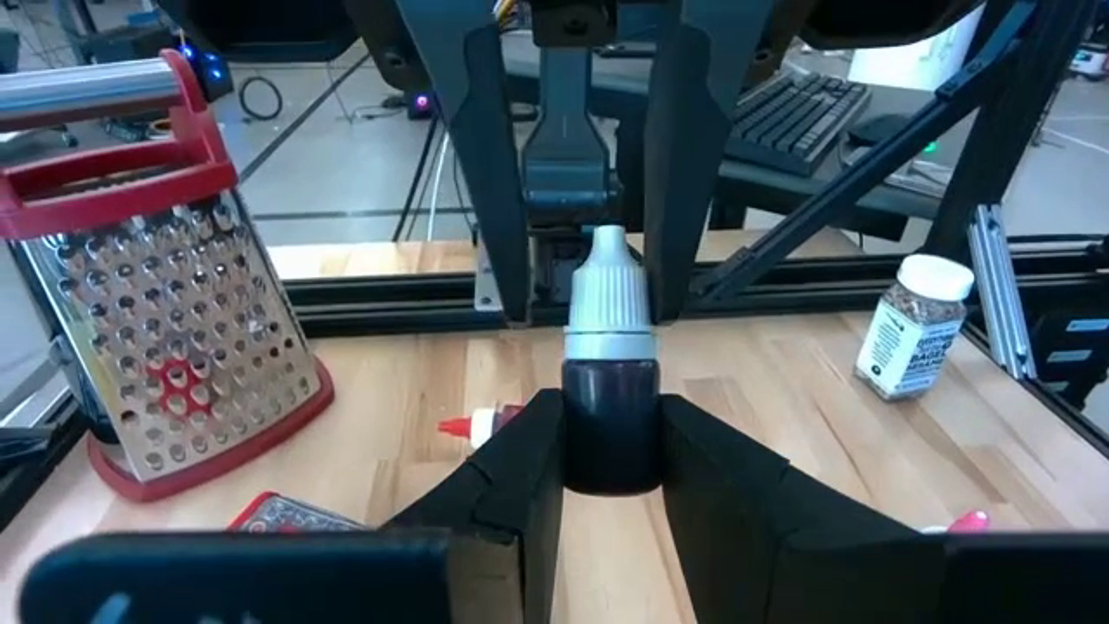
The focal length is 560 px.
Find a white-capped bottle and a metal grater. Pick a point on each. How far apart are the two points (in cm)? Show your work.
White-capped bottle: at (610, 375), depth ≈ 9.7 cm
Metal grater: at (165, 297), depth ≈ 31.9 cm
Difference in the image plane ≈ 23.6 cm
Depth difference = 31.9 - 9.7 = 22.2 cm
Total distance = sqrt(difference in the image plane^2 + depth difference^2) = sqrt(23.6^2 + 22.2^2) = 32.4 cm
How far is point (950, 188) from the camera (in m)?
0.50
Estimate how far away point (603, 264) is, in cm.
10.5
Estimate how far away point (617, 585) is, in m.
0.31
